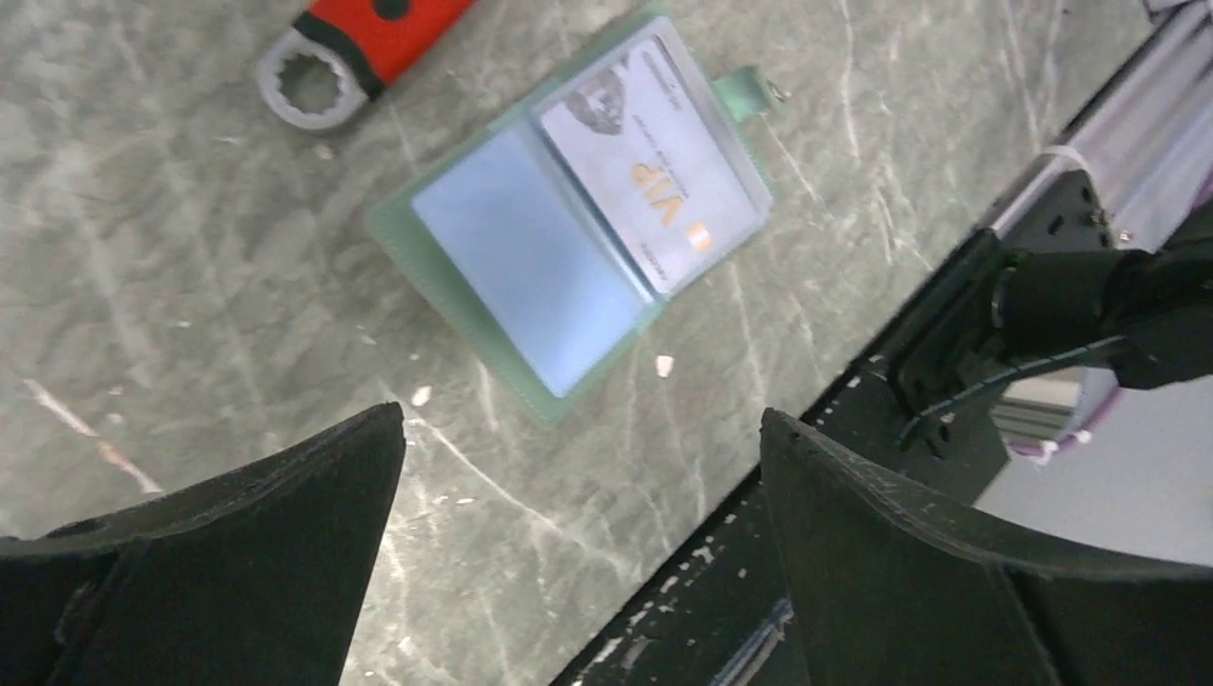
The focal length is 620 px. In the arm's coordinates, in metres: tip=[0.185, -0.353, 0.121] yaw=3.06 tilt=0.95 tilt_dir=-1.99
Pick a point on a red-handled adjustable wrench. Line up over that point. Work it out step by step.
Red-handled adjustable wrench: pixel (368, 36)
Spot straight below the gripper: (474, 386)
Error right in the picture ≈ -0.043 m
Error up in the picture ≈ 0.122 m
Picture right, in the arm's axes = (cos(yaw), sin(yaw)) = (cos(3.06), sin(3.06)) = (-0.997, 0.082)
Picture up, in the arm's axes = (-sin(yaw), cos(yaw)) = (-0.082, -0.997)
Move = error right × picture right + error up × picture up = -0.043 × (-0.997, 0.082) + 0.122 × (-0.082, -0.997) = (0.033, -0.125) m
Goal = tip + move = (0.185, -0.353) + (0.033, -0.125) = (0.218, -0.478) m
Length of the move = √(0.033² + (-0.125)²) = 0.129 m
Already lined up (within 0.02 m)? 0.129 ≥ 0.02, so no
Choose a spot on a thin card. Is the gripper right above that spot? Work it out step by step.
Thin card: pixel (625, 127)
Spot straight below the gripper: (474, 386)
Error right in the picture ≈ 0.051 m
Error up in the picture ≈ 0.102 m
Picture right, in the arm's axes = (cos(yaw), sin(yaw)) = (cos(3.06), sin(3.06)) = (-0.997, 0.082)
Picture up, in the arm's axes = (-sin(yaw), cos(yaw)) = (-0.082, -0.997)
Move = error right × picture right + error up × picture up = 0.051 × (-0.997, 0.082) + 0.102 × (-0.082, -0.997) = (-0.059, -0.098) m
Goal = tip + move = (0.185, -0.353) + (-0.059, -0.098) = (0.126, -0.451) m
Length of the move = √((-0.059)² + (-0.098)²) = 0.114 m
Lined up (within 0.02 m)? 0.114 ≥ 0.02, so no
